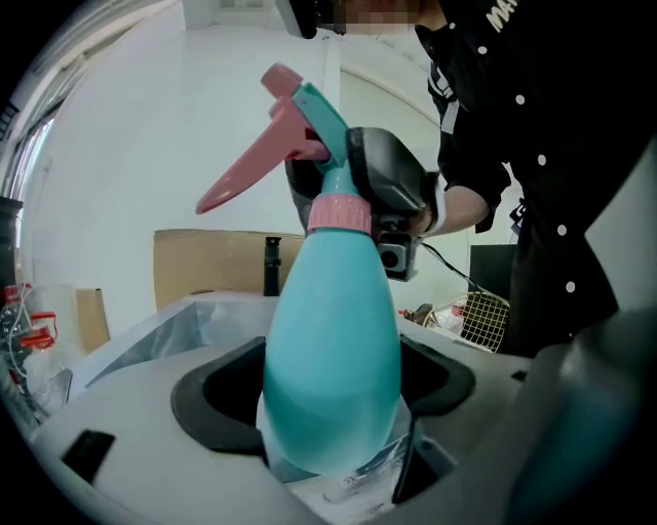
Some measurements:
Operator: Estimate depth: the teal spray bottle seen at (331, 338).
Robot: 5.2 cm or so.
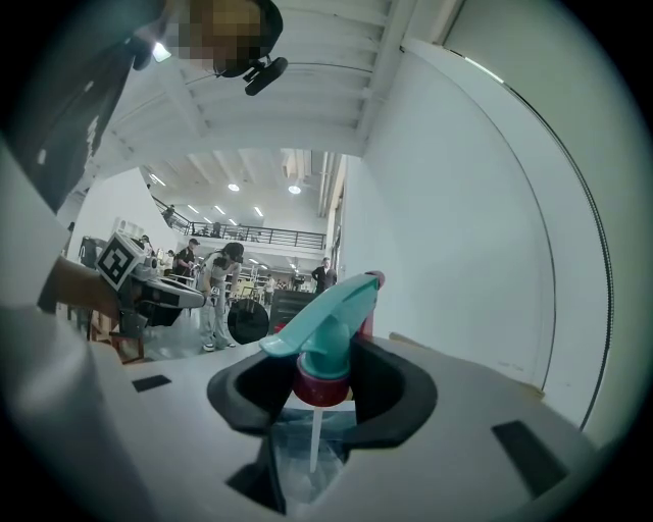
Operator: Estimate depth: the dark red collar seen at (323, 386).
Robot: 7.0 cm or so.
